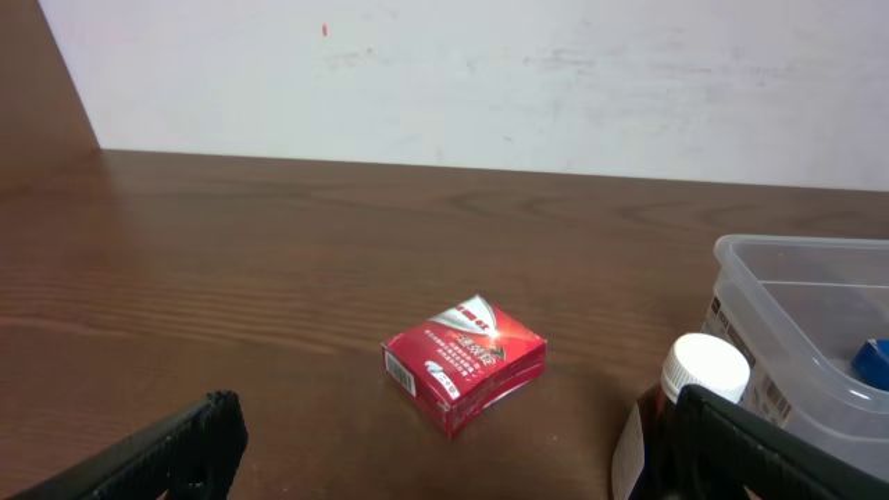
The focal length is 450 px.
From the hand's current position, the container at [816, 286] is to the right.
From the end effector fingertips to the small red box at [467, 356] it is 18.9 centimeters.
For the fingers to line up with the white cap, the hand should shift 10.6 centimeters to the right.
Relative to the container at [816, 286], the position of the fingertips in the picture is lower.
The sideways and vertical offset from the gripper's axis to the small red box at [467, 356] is 1.3 centimeters to the right and 11.0 centimeters down.
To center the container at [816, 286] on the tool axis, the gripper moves 24.8 centimeters to the right and 8.1 centimeters down.
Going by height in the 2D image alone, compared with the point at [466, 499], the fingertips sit higher.
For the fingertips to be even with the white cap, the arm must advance 7.4 centimeters.
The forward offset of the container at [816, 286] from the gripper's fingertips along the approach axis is 18.9 centimeters.
